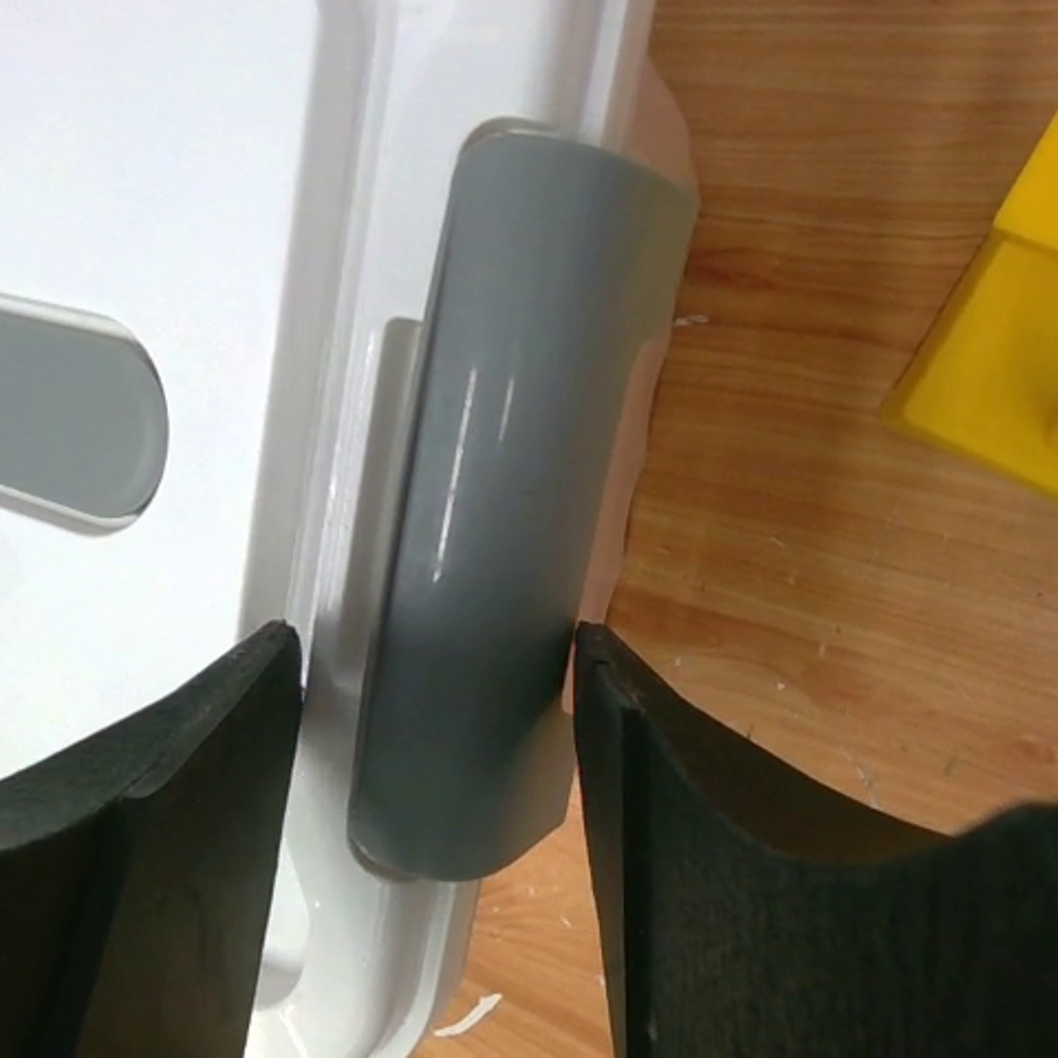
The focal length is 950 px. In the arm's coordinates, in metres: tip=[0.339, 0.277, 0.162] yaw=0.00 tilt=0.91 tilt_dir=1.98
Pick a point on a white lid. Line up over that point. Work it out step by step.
White lid: pixel (155, 166)
Going straight down, the gripper lands at: (436, 648)
Error right in the image ≈ -0.040 m
Error up in the image ≈ 0.074 m
Image right, in the arm's axes = (cos(yaw), sin(yaw)) = (cos(0.00), sin(0.00)) = (1.000, 0.000)
Image up, in the arm's axes = (-sin(yaw), cos(yaw)) = (0.000, 1.000)
Move = error right × image right + error up × image up = -0.040 × (1.000, 0.000) + 0.074 × (0.000, 1.000) = (-0.040, 0.074) m
Target = tip + move = (0.339, 0.277) + (-0.040, 0.074) = (0.299, 0.351) m
Length of the move = √((-0.040)² + 0.074²) = 0.084 m
Lined up already (within 0.02 m)? 0.084 ≥ 0.02, so no
